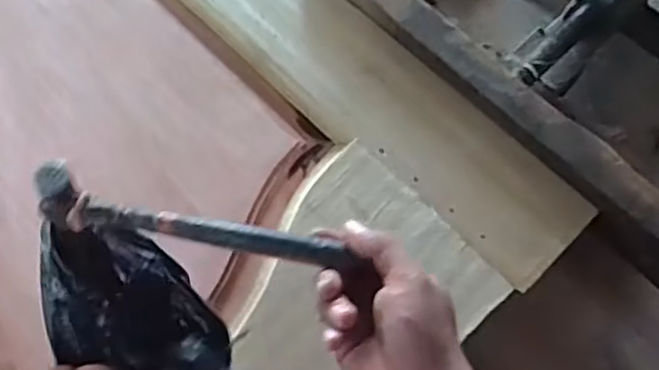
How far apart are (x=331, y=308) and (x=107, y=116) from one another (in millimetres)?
323

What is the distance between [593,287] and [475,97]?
0.216 m

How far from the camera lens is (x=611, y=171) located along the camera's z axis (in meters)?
0.615

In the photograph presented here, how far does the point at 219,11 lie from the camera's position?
0.679 m

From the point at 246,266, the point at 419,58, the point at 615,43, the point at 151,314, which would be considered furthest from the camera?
the point at 615,43

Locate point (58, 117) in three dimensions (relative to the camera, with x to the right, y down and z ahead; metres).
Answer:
(-0.267, -0.066, 0.630)

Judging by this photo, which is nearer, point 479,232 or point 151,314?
point 151,314

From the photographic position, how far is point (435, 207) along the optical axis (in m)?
0.622

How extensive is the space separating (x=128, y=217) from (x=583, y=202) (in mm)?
398

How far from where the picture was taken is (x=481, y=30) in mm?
803

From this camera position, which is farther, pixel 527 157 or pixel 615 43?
pixel 615 43

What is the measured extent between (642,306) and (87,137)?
1.825 feet

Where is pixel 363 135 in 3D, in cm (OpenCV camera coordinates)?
(3.1, -4.8, 64.2)

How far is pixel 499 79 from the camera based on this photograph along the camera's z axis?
64.1 cm

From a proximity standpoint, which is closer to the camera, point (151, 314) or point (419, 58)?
point (151, 314)

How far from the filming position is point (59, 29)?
0.674 metres

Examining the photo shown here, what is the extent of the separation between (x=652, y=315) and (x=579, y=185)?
16.2cm

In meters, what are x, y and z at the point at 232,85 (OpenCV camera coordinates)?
(-0.097, -0.099, 0.651)

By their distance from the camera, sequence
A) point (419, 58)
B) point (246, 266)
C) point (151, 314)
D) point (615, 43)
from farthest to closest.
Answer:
point (615, 43), point (419, 58), point (246, 266), point (151, 314)

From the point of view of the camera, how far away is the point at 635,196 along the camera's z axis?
608mm

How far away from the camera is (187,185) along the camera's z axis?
62.2cm

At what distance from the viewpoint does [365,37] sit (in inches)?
26.53

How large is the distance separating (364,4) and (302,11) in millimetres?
65
